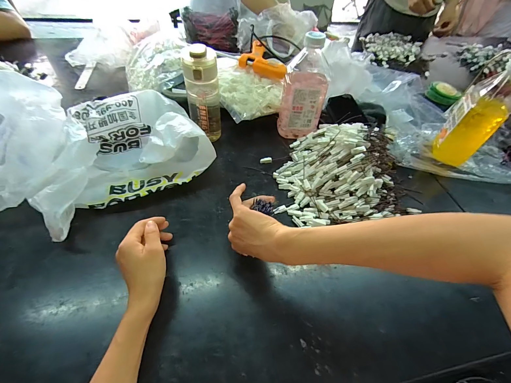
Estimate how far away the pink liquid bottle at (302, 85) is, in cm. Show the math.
Edge pixels: (313, 31), (296, 139)
Real size ≈ 24.5 cm
Size in the image = √((313 - 296)² + (139 - 31)²) = 109 px
Focal length ≈ 250 px
Distance = focal length · real size / size in the image = 250 · 24.5 / 109 = 56.2 cm
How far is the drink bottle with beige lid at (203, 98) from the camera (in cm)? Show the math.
Edge pixels: (202, 44), (211, 141)
Real size ≈ 20.7 cm
Size in the image = √((211 - 202)² + (141 - 44)²) = 97 px
Distance = focal length · real size / size in the image = 250 · 20.7 / 97 = 53.4 cm
